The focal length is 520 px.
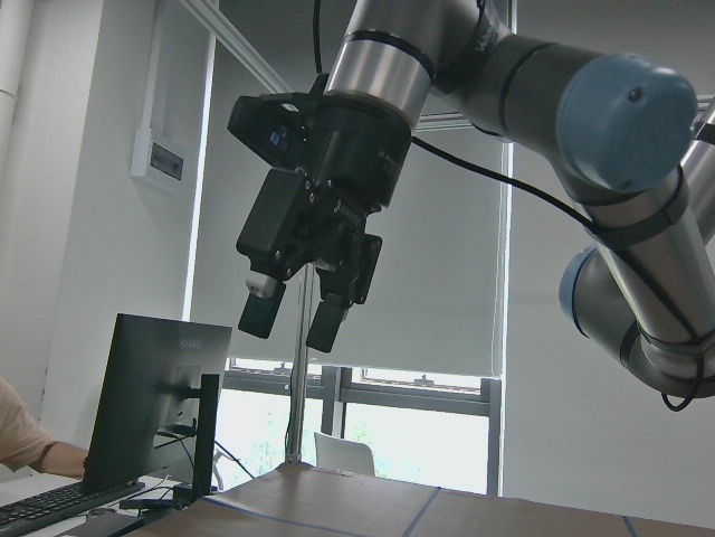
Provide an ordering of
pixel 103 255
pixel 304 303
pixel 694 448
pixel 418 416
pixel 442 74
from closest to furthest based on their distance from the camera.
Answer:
pixel 442 74 < pixel 304 303 < pixel 694 448 < pixel 103 255 < pixel 418 416

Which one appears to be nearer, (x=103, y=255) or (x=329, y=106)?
(x=329, y=106)

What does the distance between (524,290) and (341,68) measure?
2135mm

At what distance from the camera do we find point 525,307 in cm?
233.5

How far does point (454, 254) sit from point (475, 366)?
541 mm

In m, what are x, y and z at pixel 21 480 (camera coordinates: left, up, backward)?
(0.885, -0.553, -1.358)

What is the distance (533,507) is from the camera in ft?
3.663

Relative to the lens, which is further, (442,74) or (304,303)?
(304,303)

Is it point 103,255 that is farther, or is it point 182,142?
point 182,142

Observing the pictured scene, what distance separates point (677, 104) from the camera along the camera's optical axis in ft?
1.006

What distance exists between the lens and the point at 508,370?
7.604ft

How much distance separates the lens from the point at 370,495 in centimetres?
111.9

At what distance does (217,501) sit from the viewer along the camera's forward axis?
39.45 inches

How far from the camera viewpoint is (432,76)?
388mm

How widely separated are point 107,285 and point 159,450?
1.457 metres

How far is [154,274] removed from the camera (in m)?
2.639

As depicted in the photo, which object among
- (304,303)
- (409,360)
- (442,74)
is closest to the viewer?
(442,74)

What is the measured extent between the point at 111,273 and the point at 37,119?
2.384 feet

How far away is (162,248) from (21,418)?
1.418m

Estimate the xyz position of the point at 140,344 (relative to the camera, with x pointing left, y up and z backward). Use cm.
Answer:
(41.3, -13.9, -98.5)

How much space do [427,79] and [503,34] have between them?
80mm

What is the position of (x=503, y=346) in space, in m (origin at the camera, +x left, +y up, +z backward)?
(-0.664, -0.344, -2.365)

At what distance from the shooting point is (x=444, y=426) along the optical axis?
2638mm
